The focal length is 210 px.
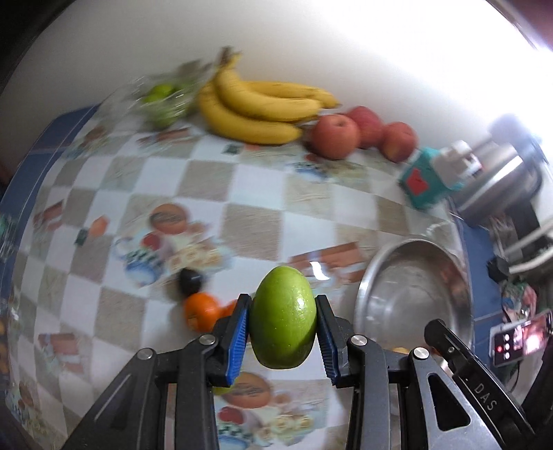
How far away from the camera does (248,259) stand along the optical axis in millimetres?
221

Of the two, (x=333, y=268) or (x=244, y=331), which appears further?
(x=333, y=268)

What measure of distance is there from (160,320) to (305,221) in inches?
7.68

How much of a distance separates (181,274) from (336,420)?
225 mm

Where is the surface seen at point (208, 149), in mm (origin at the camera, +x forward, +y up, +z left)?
(265, 132, 100)

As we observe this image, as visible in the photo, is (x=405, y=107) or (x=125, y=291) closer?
(x=125, y=291)

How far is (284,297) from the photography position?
98 millimetres

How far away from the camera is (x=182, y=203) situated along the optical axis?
22.9 centimetres

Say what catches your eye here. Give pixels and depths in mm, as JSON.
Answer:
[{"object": "upright green mango", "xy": [282, 323], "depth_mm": 92}]

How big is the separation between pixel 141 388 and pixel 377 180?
36.4 cm

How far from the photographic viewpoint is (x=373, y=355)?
0.064 metres

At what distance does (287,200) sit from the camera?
255 mm

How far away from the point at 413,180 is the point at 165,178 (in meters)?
0.376

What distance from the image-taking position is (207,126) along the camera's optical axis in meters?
0.292

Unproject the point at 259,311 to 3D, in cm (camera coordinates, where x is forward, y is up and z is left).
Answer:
(9.8, -3.2, 1.0)

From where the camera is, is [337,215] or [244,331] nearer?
[244,331]

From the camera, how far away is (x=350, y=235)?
0.839 ft

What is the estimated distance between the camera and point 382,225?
27.3 centimetres
